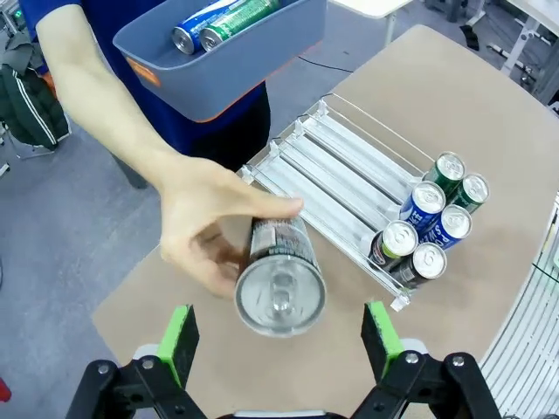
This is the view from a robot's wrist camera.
How far does the camera sit from the point at (274, 26)? Reply in plain English.
Answer: Maybe 344 mm.
In this picture, how far from the camera is the point at (116, 319)? Reply in plain English.
Answer: It's 518 mm away.
Guess how far the point at (31, 349) is from the lens. Reply in plain English.
Answer: 1304 mm.
Distance of the point at (107, 101) from the lens? Reply in plain English.
Answer: Depth: 302 mm.
Which one is closer up, the point at (497, 175) or the point at (90, 333)? Reply in plain English.
Answer: The point at (497, 175) is closer.
Please compute the straight-line distance between the point at (116, 319) and the point at (41, 376). Reply in plain English.
Answer: ~1489 mm
